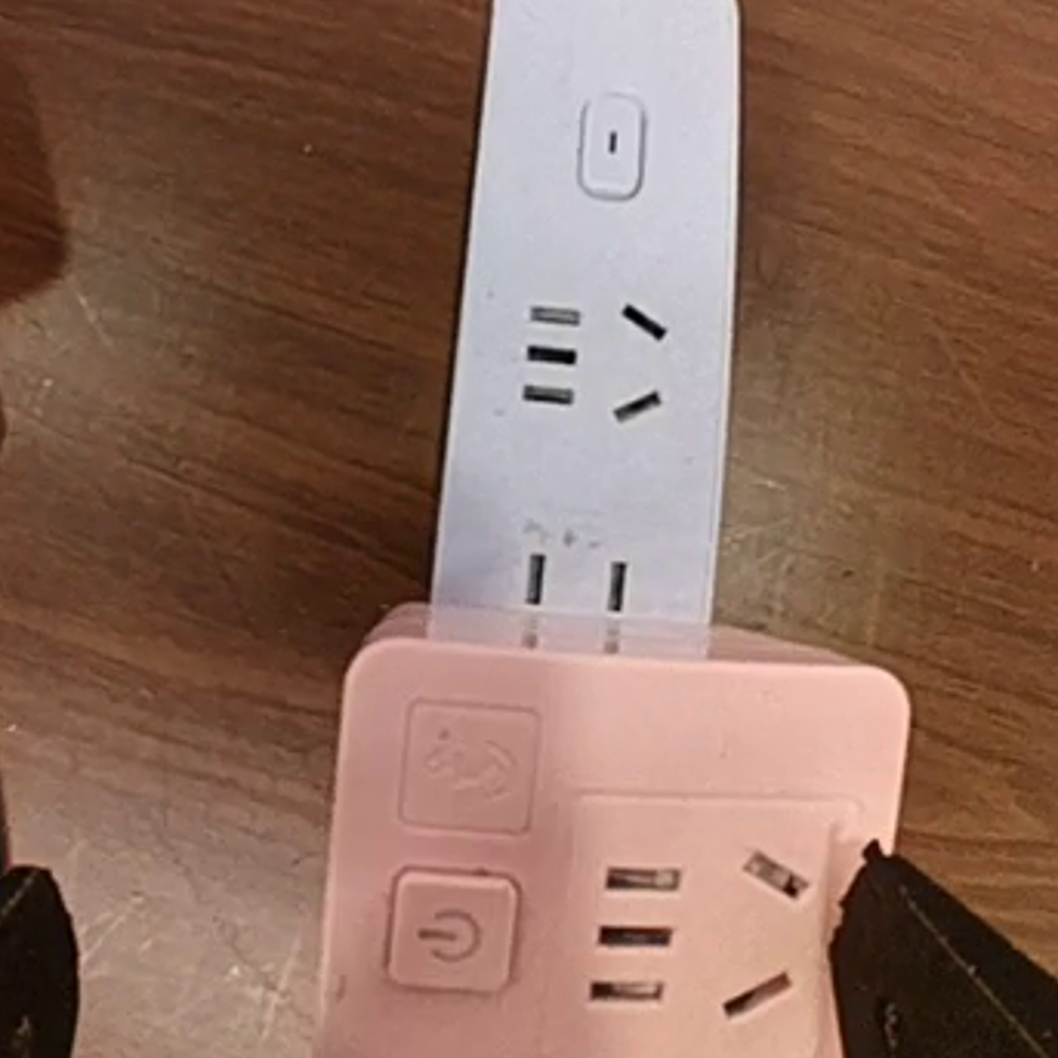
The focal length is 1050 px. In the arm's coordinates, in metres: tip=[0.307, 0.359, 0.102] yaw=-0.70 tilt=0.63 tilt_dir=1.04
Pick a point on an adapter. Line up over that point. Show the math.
Adapter: at (596, 859)
Spot straight below the gripper: (459, 926)
Offset right in the picture: about 0.014 m
Offset up in the picture: about 0.008 m
Picture right, in the arm's axes = (cos(yaw), sin(yaw)) = (cos(-0.70), sin(-0.70)) = (0.765, -0.644)
Picture up, in the arm's axes = (-sin(yaw), cos(yaw)) = (0.644, 0.765)
Move = offset right * picture right + offset up * picture up = 0.014 * (0.765, -0.644) + 0.008 * (0.644, 0.765) = (0.016, -0.003) m
New position = tip + move = (0.307, 0.359) + (0.016, -0.003) = (0.323, 0.356) m
Distance to move = sqrt(0.016^2 + (-0.003)^2) = 0.016 m
Already lined up (within 0.02 m)? 0.016 < 0.02, so yes
